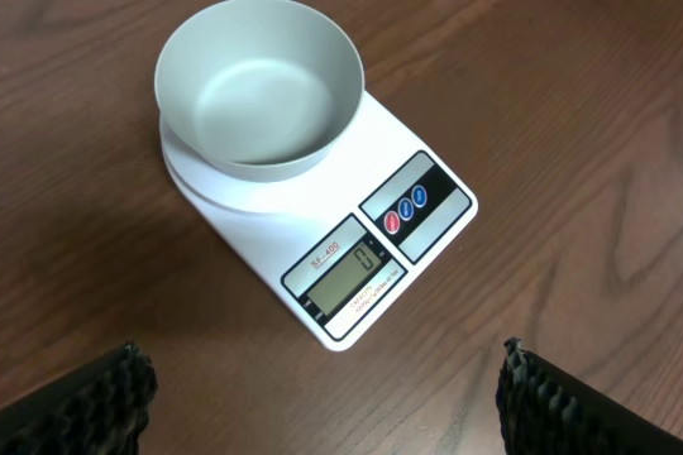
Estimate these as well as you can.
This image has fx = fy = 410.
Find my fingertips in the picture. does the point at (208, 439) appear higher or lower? The point at (208, 439) is lower in the picture.
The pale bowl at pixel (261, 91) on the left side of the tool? yes
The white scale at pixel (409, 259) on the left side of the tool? no
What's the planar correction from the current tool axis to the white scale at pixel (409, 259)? You'd move 5.4 cm right and 7.0 cm down.
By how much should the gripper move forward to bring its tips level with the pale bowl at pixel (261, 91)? 22.3 cm in the pointing direction.
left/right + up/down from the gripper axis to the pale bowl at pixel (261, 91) Move 4.7 cm left and 3.2 cm up.
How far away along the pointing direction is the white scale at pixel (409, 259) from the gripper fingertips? I'd say 17.1 cm.
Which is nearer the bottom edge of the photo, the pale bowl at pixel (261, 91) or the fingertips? The fingertips are closer to the bottom edge than the pale bowl at pixel (261, 91).
